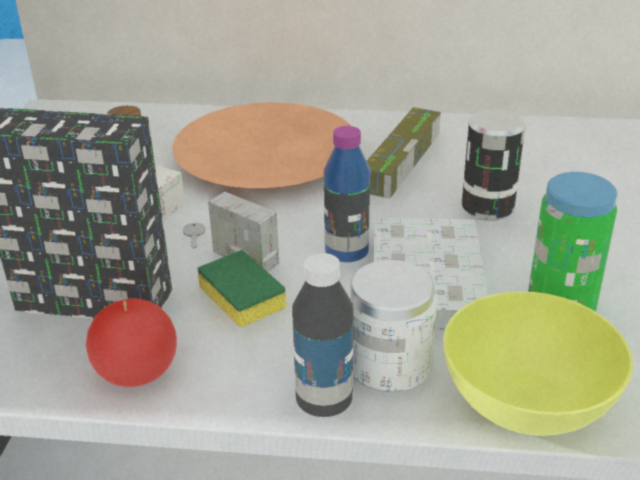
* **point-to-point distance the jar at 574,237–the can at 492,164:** 21.1 cm
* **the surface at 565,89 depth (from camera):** 130.9 cm
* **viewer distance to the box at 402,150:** 112.6 cm
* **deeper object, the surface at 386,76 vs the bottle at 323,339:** The surface at 386,76
